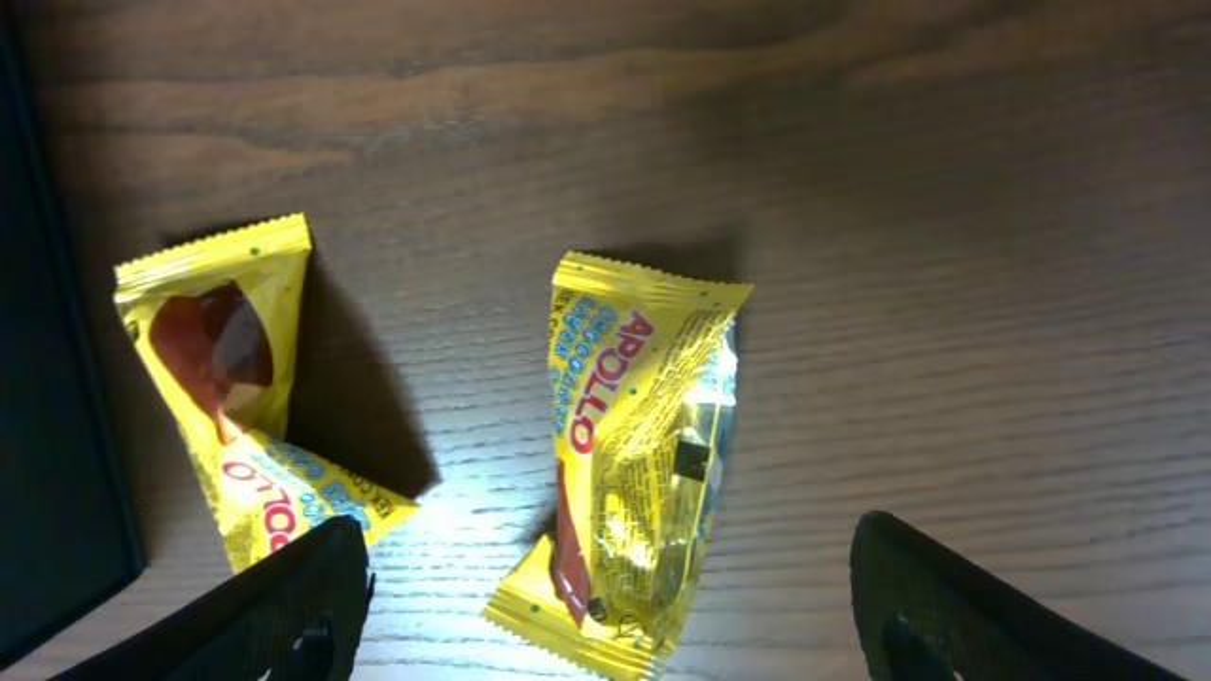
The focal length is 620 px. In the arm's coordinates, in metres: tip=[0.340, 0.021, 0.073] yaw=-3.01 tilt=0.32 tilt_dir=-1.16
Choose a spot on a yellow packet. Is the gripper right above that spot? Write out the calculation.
Yellow packet: pixel (595, 596)
Going straight down, the gripper lands at: (621, 452)
Error right in the image ≈ -0.006 m
Error up in the image ≈ -0.036 m
Image right, in the arm's axes = (cos(yaw), sin(yaw)) = (cos(-3.01), sin(-3.01)) = (-0.991, -0.131)
Image up, in the arm's axes = (-sin(yaw), cos(yaw)) = (0.131, -0.991)
Move = error right * image right + error up * image up = -0.006 * (-0.991, -0.131) + (-0.036) * (0.131, -0.991) = (0.001, 0.036) m
Target = tip + move = (0.340, 0.021) + (0.001, 0.036) = (0.341, 0.057) m
Distance to move = sqrt(0.001^2 + 0.036^2) = 0.036 m
Lined up (within 0.02 m)? 0.036 >= 0.02, so no
